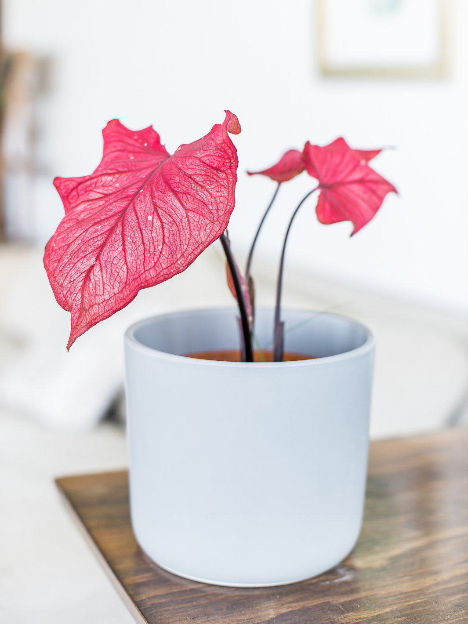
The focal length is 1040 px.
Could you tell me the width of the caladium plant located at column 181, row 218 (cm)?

18.0 cm

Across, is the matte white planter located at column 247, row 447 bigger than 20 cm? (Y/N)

N

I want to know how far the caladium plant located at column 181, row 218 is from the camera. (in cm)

54.5 cm

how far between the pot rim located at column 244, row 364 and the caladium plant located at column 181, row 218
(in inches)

4.0 in

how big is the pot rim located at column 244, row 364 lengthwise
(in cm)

14.6 cm

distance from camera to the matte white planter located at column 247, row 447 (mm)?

608 mm

